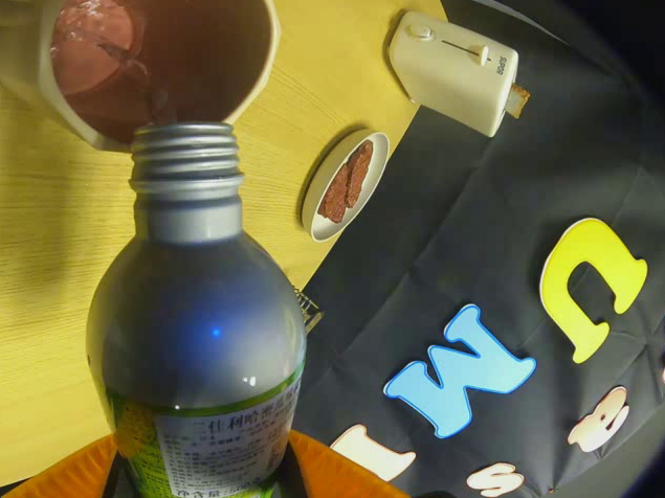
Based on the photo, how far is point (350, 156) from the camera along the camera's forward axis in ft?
1.61

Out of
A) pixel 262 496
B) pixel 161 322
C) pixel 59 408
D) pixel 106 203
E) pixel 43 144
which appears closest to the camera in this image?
pixel 161 322

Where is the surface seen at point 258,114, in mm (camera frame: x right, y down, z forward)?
(-59, -148, 300)

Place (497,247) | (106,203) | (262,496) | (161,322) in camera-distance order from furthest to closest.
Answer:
1. (497,247)
2. (106,203)
3. (262,496)
4. (161,322)

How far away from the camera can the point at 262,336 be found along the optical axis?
0.08 metres

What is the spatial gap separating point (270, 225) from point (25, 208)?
31.6cm

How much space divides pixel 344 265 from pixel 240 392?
763 mm

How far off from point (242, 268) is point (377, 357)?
31.82 inches

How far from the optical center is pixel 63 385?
0.24 meters

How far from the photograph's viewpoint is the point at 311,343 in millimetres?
856

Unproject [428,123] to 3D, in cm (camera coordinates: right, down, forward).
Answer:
(25.6, -34.2, 75.9)

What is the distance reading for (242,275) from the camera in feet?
0.26

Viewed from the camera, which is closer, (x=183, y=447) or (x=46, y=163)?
(x=183, y=447)

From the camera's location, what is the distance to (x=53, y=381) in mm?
228

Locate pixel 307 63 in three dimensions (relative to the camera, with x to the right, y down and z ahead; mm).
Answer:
(-5, -220, 309)

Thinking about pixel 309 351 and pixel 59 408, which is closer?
pixel 59 408

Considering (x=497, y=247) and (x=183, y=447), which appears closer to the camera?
(x=183, y=447)

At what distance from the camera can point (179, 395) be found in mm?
64

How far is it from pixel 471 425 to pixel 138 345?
956 mm

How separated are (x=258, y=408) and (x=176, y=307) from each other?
3.7 cm

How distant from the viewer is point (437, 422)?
779 millimetres

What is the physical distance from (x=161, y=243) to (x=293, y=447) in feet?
0.34

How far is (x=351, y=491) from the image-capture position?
0.274ft
